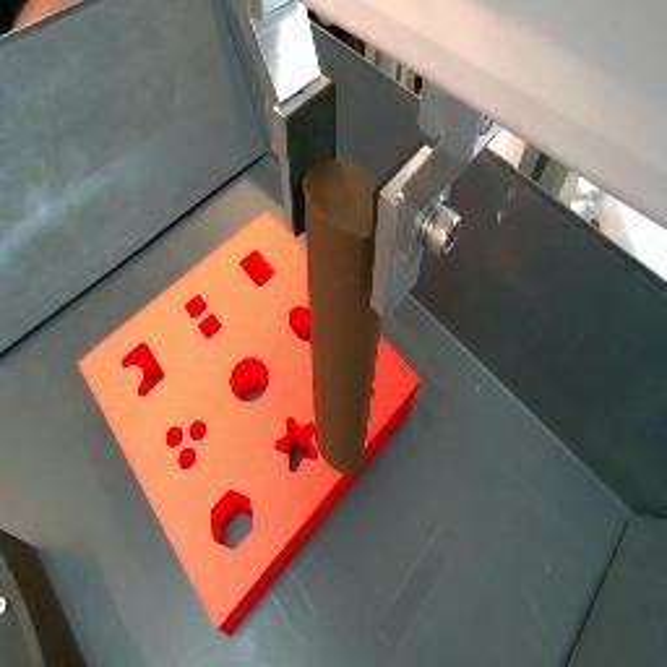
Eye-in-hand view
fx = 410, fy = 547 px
[request] Is a red block in the frame? Yes or no?
[reply] Yes
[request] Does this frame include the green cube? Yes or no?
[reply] No
[request] For this image, determine the depth of pixel (22, 618).
[reply] About 28.3 cm
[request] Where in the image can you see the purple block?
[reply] No purple block in this image
[request] Distance of pixel (545, 517) relative to pixel (491, 532)?
[reply] About 5.5 cm
